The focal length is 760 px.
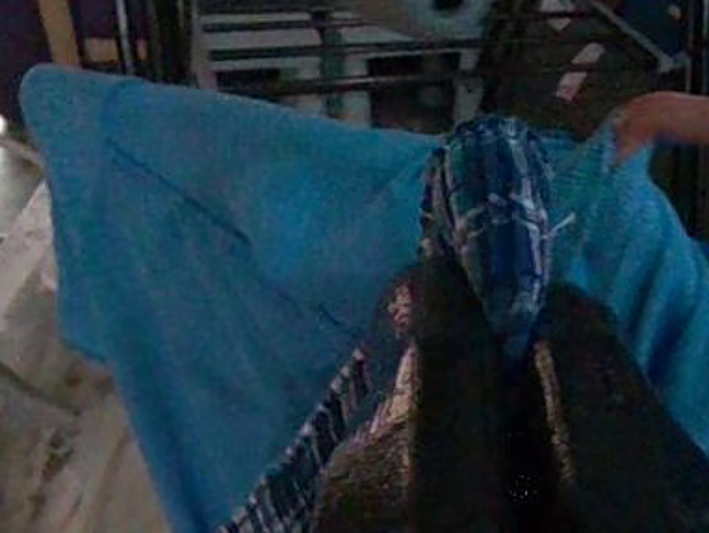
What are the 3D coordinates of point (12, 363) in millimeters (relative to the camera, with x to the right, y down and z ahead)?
(-457, 130, 1069)

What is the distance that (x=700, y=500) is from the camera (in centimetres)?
5.9

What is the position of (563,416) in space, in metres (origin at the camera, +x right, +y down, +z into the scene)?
(0.018, 0.013, 0.064)

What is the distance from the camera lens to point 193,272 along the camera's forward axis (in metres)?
0.19

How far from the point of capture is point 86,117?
0.22 m

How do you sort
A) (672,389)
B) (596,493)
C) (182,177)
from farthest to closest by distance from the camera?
(182,177)
(672,389)
(596,493)

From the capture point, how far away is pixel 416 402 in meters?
0.07

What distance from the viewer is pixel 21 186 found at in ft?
4.47

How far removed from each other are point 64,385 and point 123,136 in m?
0.91

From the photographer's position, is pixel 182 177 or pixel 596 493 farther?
pixel 182 177

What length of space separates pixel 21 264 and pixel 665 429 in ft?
3.30

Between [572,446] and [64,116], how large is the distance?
203mm

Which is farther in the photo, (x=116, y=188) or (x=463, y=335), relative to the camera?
(x=116, y=188)

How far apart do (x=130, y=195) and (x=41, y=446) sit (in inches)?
34.05

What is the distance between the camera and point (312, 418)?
4.53 inches

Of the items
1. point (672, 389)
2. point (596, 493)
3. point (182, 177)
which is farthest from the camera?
point (182, 177)

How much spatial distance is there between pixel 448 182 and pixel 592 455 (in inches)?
1.52

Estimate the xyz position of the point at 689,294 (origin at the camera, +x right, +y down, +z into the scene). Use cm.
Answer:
(5.2, 0.4, 11.2)

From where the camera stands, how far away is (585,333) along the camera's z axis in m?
0.07

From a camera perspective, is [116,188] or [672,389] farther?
[116,188]

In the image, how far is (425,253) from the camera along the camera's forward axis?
9.2 centimetres

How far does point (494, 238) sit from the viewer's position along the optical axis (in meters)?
0.08
